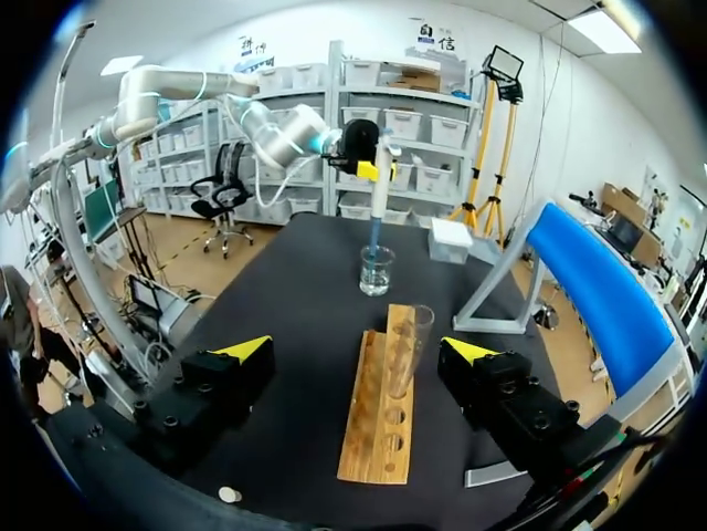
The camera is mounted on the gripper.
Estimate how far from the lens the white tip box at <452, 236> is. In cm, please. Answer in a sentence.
The z-distance from the camera to the white tip box at <452, 236> is 57.0 centimeters.
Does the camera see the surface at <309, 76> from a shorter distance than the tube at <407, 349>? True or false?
false
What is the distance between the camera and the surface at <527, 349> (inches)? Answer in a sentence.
The camera is separated from the surface at <527, 349> by 13.4 inches.
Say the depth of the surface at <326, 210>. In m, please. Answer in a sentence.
Relative to the camera, the surface at <326, 210> sits at a depth of 2.065 meters.
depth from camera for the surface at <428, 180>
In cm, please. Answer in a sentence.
Relative to the camera, the surface at <428, 180> sits at a depth of 173.1 centimeters.
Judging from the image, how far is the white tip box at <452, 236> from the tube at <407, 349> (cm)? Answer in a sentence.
The Euclidean distance from the white tip box at <452, 236> to the tube at <407, 349> measures 46.9 centimeters.
